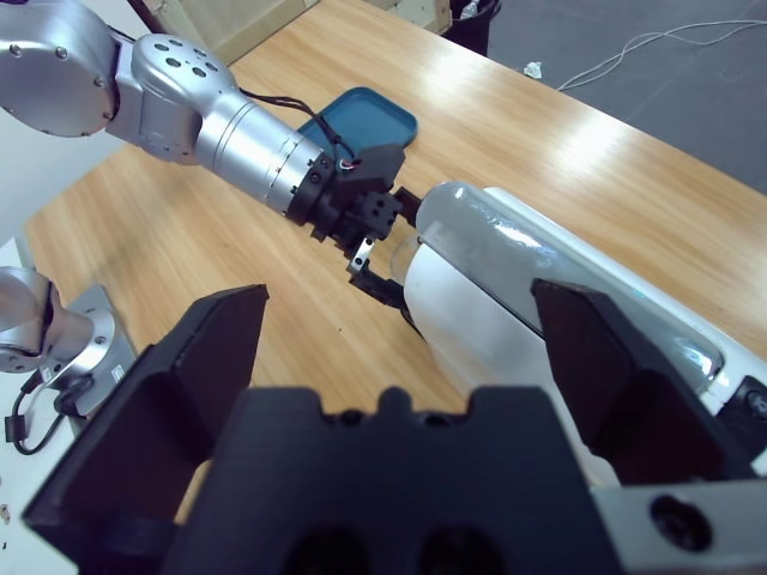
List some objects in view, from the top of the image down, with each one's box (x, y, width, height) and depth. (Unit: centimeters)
1. black trash bin: [443, 0, 58, 56]; 143.3 cm
2. blue plastic tray: [298, 87, 119, 68]; 57.2 cm

